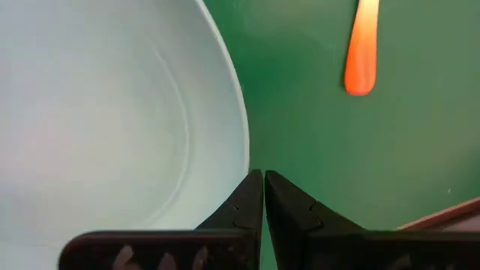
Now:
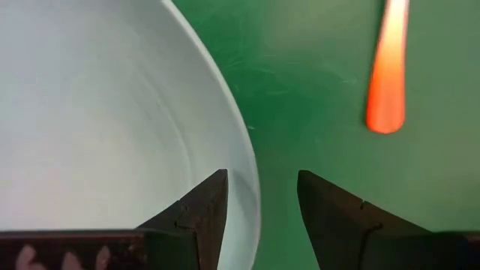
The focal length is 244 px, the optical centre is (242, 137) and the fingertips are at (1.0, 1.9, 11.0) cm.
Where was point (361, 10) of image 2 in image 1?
out of view
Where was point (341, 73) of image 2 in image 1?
[323, 39]
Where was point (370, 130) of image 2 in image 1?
[347, 91]
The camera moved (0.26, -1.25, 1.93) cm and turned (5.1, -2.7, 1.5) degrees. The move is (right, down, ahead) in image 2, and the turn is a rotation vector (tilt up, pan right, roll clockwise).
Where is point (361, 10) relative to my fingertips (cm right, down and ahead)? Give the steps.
Match in image 1: out of view, so can't triangulate
Estimated depth ≈ 10.4 cm
Right of the camera ≈ 5.2 cm
Down from the camera ≈ -5.5 cm
From the fingertips = (right, down, depth) − fingertips = (5.2, -5.5, 10.4) − (1.0, 1.9, 11.0) = (4.2, -7.4, -0.6) cm
Between the fingers? no
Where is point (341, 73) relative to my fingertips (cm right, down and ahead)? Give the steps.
Match in image 1: (323, 39)
Lens distortion: small
Corrected for the turn = (323, 39) rotated by (-5.1, 2.7, -1.5) degrees = (331, 60)
Disparity in y = 60 − 73 = -13 px
Pixels from centre = 60 − 137 = -77 px
Depth = (focal length × move down − pixels from centre × move ahead) / disparity = (244 × (-1.25) − (-77) × 1.93) / (-13) = (-305 − (-148.61)) / (-13) = -156.39 / (-13) = 12.0 cm
Right of the camera = (x − centre x) × depth / focal length = (341 − 242) × 12.0 / 244 = 4.9 cm
Down from the camera = (y − centre y) × depth / focal length = (73 − 137) × 12.0 / 244 = -3.1 cm
From the fingertips = (right, down, depth) − fingertips = (4.9, -3.1, 12.0) − (1.0, 1.9, 11.0) = (3.9, -5.0, 1.0) cm
Between the fingers? no
